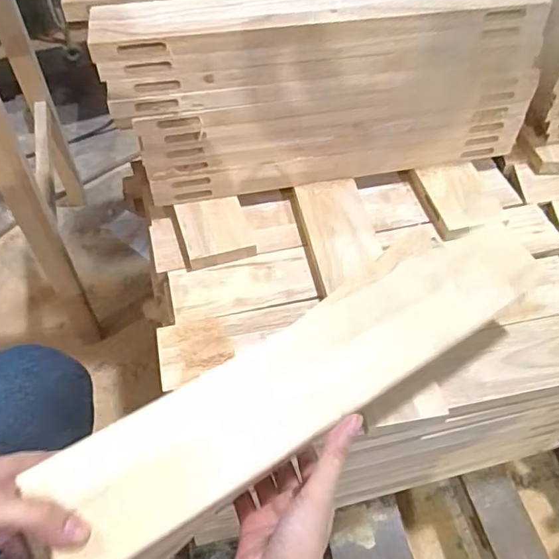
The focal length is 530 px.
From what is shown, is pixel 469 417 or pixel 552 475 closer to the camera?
pixel 469 417

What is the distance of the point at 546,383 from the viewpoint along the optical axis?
52.3 centimetres

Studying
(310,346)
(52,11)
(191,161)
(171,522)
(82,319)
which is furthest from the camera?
(52,11)

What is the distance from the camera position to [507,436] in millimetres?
593

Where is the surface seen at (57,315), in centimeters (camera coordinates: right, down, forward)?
(-38.8, 6.4, 92.1)

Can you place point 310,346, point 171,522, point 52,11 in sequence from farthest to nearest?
1. point 52,11
2. point 310,346
3. point 171,522

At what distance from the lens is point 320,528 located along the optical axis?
333 millimetres

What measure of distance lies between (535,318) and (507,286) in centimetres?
12.1

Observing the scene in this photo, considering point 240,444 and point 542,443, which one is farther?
point 542,443

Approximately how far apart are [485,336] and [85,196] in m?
0.90

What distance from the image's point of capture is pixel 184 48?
534 mm

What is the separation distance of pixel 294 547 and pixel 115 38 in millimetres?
482

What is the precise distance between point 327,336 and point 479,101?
1.324 feet

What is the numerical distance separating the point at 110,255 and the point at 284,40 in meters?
0.63

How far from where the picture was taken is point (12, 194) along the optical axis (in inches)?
25.43

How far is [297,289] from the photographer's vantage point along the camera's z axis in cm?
59.3

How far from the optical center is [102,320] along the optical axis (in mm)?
928

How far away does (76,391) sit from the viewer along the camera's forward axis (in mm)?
516

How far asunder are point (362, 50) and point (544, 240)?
317 millimetres

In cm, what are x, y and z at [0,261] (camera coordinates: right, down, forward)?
(-54.3, -3.3, 103.4)

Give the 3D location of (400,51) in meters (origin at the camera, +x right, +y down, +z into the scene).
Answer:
(0.130, -0.245, 0.586)

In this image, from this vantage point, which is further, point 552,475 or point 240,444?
point 552,475

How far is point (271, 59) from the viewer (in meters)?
0.56
